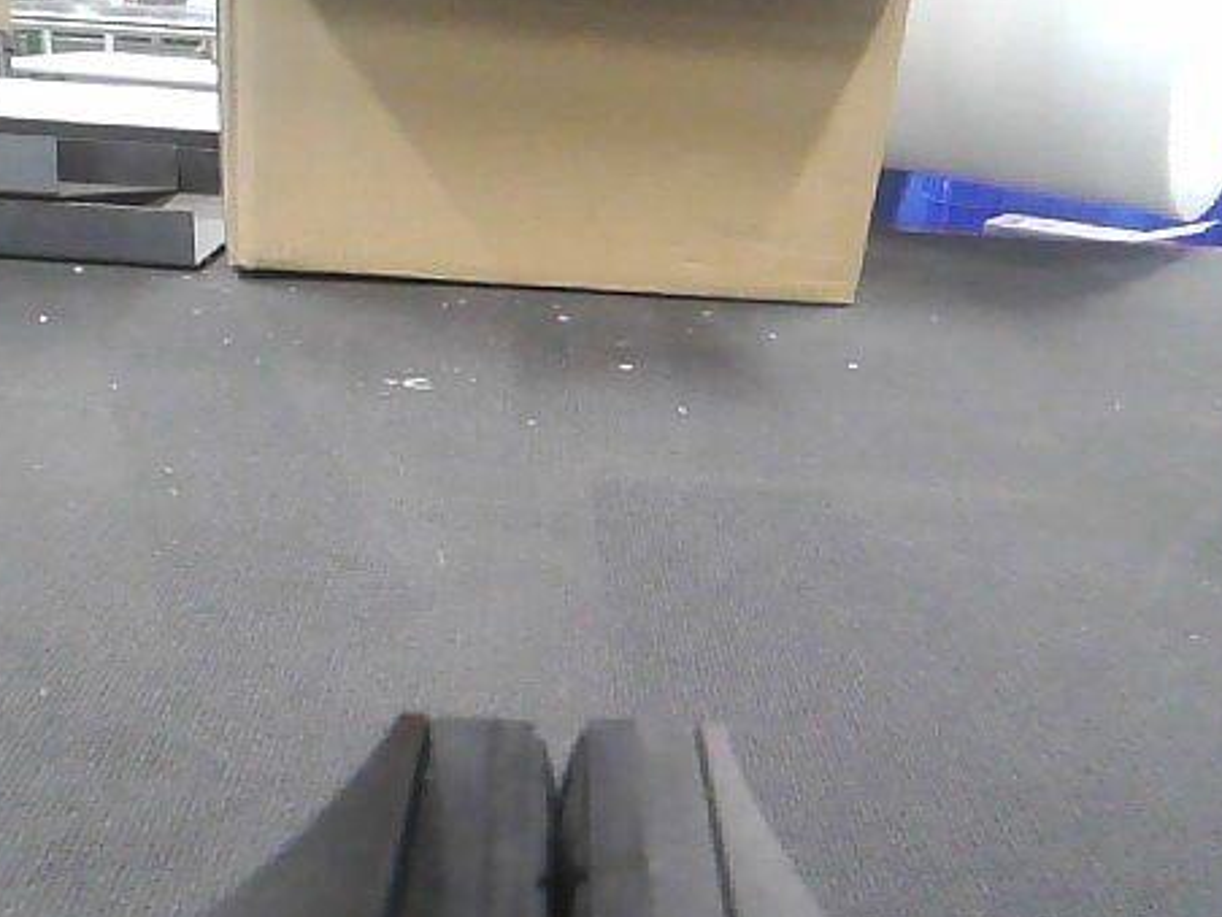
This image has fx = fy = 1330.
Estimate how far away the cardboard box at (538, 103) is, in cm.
89.5
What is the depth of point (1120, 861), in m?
0.359
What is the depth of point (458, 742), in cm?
11.2
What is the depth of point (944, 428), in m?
0.710
